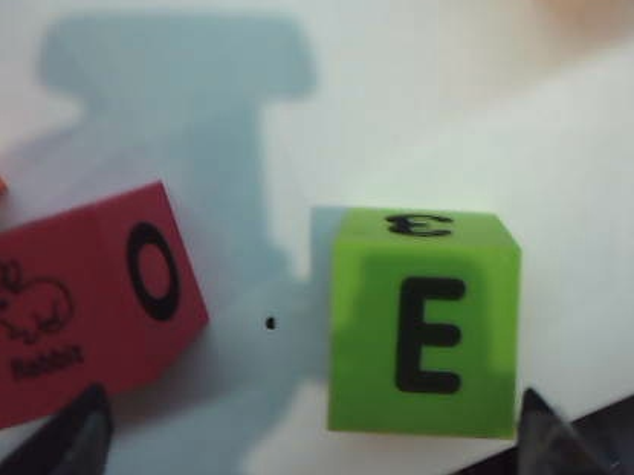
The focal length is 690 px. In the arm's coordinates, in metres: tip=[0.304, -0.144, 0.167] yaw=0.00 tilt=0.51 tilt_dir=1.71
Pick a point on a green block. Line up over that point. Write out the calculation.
Green block: at (423, 280)
Where the gripper would land: (366, 281)
Error right in the picture ≈ 0.015 m
Error up in the picture ≈ 0.001 m
Picture right, in the arm's axes = (cos(yaw), sin(yaw)) = (cos(0.00), sin(0.00)) = (1.000, 0.000)
Picture up, in the arm's axes = (-sin(yaw), cos(yaw)) = (0.000, 1.000)
Move = error right * picture right + error up * picture up = 0.015 * (1.000, 0.000) + 0.001 * (0.000, 1.000) = (0.015, 0.001) m
Goal = tip + move = (0.304, -0.144) + (0.015, 0.001) = (0.319, -0.143) m
Distance to move = sqrt(0.015^2 + 0.001^2) = 0.015 m
Lined up before moving (within 0.02 m)? 0.015 < 0.02, so yes
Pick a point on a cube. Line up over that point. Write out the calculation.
Cube: at (78, 298)
Where the gripper would land: (366, 281)
Error right in the picture ≈ -0.076 m
Error up in the picture ≈ -0.007 m
Picture right, in the arm's axes = (cos(yaw), sin(yaw)) = (cos(0.00), sin(0.00)) = (1.000, 0.000)
Picture up, in the arm's axes = (-sin(yaw), cos(yaw)) = (0.000, 1.000)
Move = error right * picture right + error up * picture up = -0.076 * (1.000, 0.000) + (-0.007) * (0.000, 1.000) = (-0.076, -0.007) m
Goal = tip + move = (0.304, -0.144) + (-0.076, -0.007) = (0.228, -0.151) m
Distance to move = sqrt((-0.076)^2 + (-0.007)^2) = 0.076 m
Lined up before moving (within 0.02 m)? 0.076 >= 0.02, so no
